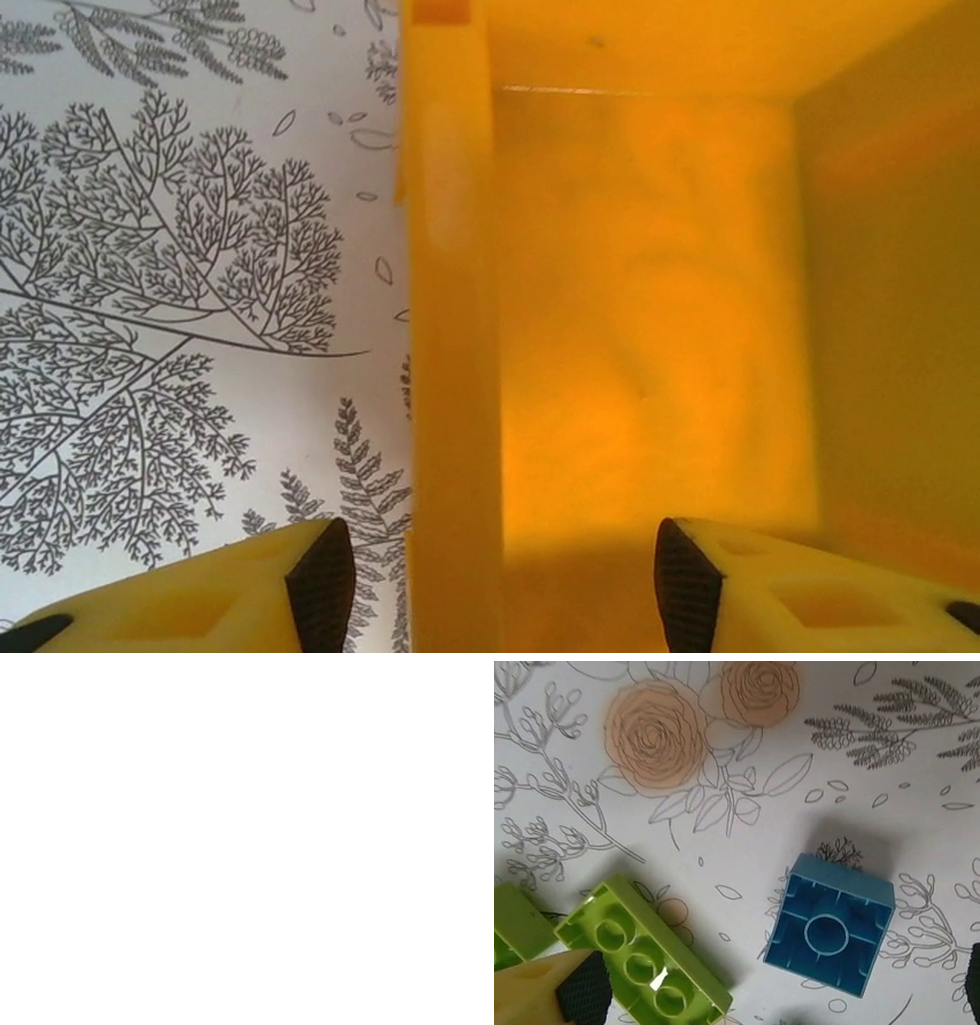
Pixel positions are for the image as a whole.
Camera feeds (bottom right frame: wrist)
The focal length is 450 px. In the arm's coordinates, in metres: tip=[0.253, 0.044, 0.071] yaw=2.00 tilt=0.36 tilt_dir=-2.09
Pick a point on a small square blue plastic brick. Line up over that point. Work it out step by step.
Small square blue plastic brick: pixel (828, 923)
Where the gripper would land: (820, 884)
Offset right in the picture ≈ 0.003 m
Offset up in the picture ≈ -0.012 m
Picture right, in the arm's axes = (cos(yaw), sin(yaw)) = (cos(2.00), sin(2.00)) = (-0.416, 0.909)
Picture up, in the arm's axes = (-sin(yaw), cos(yaw)) = (-0.909, -0.416)
Move = offset right × picture right + offset up × picture up = 0.003 × (-0.416, 0.909) + (-0.012) × (-0.909, -0.416) = (0.010, 0.008) m
New position = tip + move = (0.253, 0.044) + (0.010, 0.008) = (0.263, 0.052) m
Length of the move = √(0.010² + 0.008²) = 0.013 m
Lined up before moving (within 0.02 m)? 0.013 < 0.02, so yes
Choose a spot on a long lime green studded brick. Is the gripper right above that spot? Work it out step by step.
Long lime green studded brick: pixel (658, 962)
Where the gripper would land: (820, 884)
Offset right in the picture ≈ -0.059 m
Offset up in the picture ≈ -0.033 m
Picture right, in the arm's axes = (cos(yaw), sin(yaw)) = (cos(2.00), sin(2.00)) = (-0.416, 0.909)
Picture up, in the arm's axes = (-sin(yaw), cos(yaw)) = (-0.909, -0.416)
Move = offset right × picture right + offset up × picture up = -0.059 × (-0.416, 0.909) + (-0.033) × (-0.909, -0.416) = (0.055, -0.040) m
New position = tip + move = (0.253, 0.044) + (0.055, -0.040) = (0.308, 0.004) m
Length of the move = √(0.055² + (-0.040)²) = 0.068 m
Lined up (within 0.02 m)? 0.068 ≥ 0.02, so no
